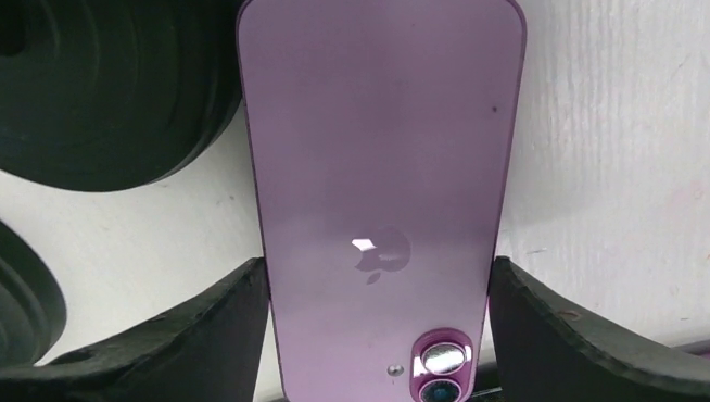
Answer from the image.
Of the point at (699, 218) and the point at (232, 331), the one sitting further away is the point at (699, 218).
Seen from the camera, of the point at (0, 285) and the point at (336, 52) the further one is the point at (0, 285).
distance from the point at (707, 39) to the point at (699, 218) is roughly 0.058 m
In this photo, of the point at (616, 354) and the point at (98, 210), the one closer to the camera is the point at (616, 354).
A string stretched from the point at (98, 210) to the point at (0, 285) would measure 0.050 m.
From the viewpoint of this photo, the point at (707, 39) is 0.113 m away.
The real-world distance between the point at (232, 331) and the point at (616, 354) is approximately 0.069 m.
